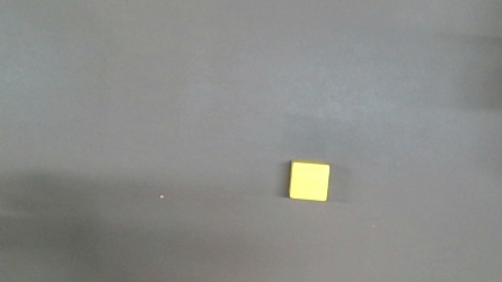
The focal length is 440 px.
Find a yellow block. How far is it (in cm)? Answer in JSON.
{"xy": [309, 182], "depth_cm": 58.7}
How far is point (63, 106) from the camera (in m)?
0.62
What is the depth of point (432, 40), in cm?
61.4
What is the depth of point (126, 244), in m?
0.64
